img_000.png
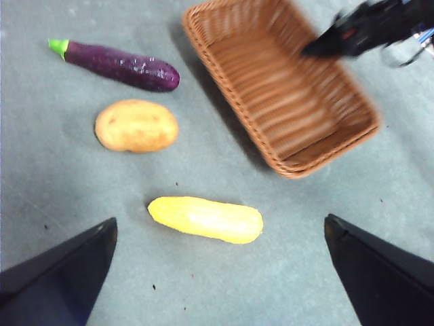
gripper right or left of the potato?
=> right
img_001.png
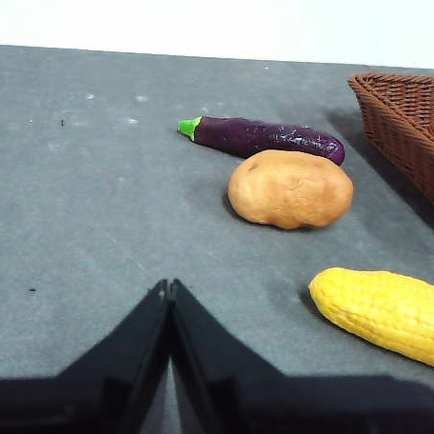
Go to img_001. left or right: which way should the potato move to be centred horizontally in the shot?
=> left
